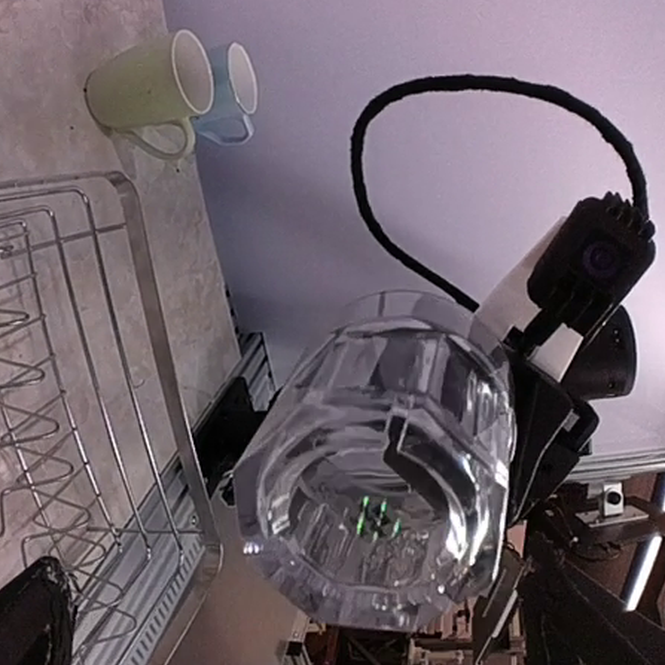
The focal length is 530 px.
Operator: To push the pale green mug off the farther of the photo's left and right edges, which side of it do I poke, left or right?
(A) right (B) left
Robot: (B) left
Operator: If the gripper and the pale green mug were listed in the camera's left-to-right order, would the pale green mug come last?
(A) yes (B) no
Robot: (B) no
